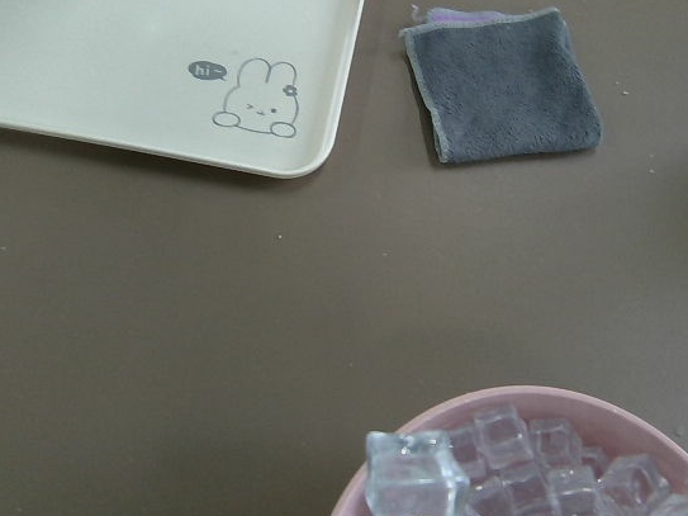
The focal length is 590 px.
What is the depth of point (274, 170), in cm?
42.4
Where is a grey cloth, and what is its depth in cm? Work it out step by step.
Pixel: (498, 77)
Edges: (420, 88), (579, 72)
Apparent size = √((579 − 420)² + (88 − 72)²) = 160 px
Actual size ≈ 12.7 cm
Distance from the camera = focal length × actual size / apparent size = 590 × 12.7 / 160 = 46.8 cm
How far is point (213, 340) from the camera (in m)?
0.385
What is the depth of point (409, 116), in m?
0.458
